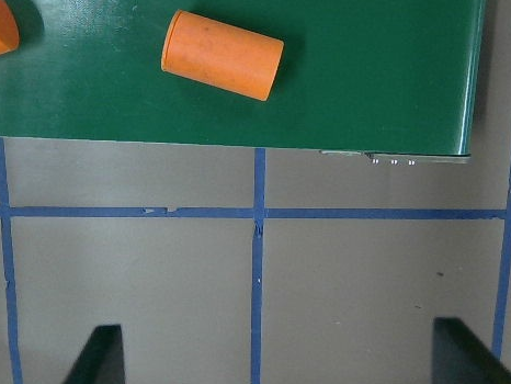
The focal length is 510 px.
<question>Calculate the tool-frame translation, excluding approach, that aligns the gripper with the green tray seen at x=379, y=29.
Options: left: 3.8 inches, up: 4.8 inches | right: 3.8 inches, up: 4.8 inches | left: 3.8 inches, down: 4.8 inches | right: 3.8 inches, down: 4.8 inches</question>
<answer>right: 3.8 inches, up: 4.8 inches</answer>
<question>Looking down the gripper's axis, how far ahead of the tips is the green tray seen at x=379, y=29?
Options: 9.6 inches | 16.6 inches</question>
<answer>9.6 inches</answer>
